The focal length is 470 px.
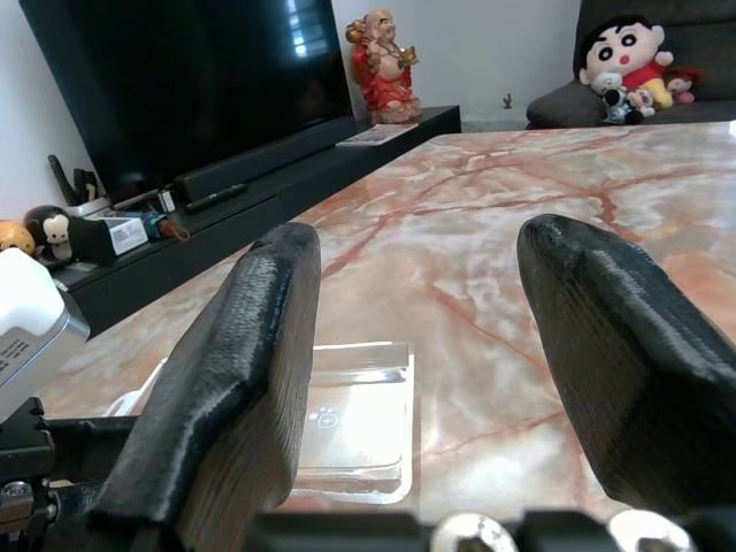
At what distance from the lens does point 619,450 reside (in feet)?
0.22

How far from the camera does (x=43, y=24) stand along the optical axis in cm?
98.8

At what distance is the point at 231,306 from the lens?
6.3 centimetres

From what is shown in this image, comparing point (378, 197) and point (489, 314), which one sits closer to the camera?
point (489, 314)

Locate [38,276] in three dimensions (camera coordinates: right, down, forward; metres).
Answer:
(-0.098, 0.002, 0.138)

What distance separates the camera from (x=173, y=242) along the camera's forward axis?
1.03 meters

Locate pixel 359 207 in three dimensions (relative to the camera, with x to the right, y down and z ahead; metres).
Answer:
(-0.010, -0.076, 0.560)

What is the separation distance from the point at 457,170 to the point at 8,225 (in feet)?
3.42

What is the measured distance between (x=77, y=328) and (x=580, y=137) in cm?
66.9

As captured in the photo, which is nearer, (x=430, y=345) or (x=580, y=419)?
(x=580, y=419)

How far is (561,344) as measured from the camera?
0.08 m

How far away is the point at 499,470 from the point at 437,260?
212 mm

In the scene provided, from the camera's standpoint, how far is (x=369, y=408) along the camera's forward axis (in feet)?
0.84

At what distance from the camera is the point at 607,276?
67mm

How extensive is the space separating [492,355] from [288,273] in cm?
22.9

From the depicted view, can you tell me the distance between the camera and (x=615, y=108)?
1.48 metres

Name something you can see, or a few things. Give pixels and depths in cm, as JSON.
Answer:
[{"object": "package", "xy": [351, 421], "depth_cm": 25.1}]

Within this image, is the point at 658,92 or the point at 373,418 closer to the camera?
the point at 373,418
